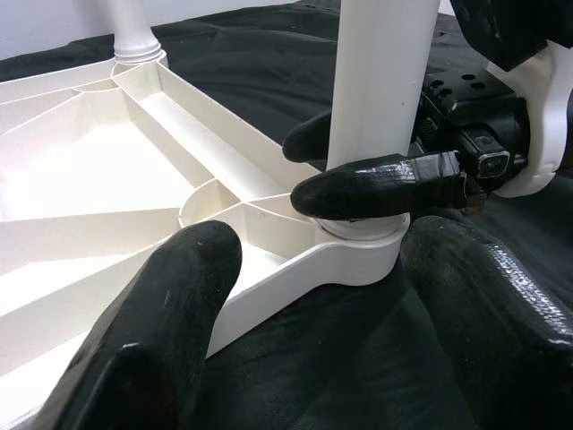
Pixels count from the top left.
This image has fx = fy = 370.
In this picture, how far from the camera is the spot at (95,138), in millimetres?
305 millimetres.
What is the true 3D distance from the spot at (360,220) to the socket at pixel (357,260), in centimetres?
2.3 centimetres.
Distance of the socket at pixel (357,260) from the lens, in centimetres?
17.8 centimetres.
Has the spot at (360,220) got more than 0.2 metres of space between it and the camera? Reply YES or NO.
NO.
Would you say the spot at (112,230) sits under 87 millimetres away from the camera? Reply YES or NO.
NO.
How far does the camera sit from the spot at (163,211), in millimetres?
192 millimetres.
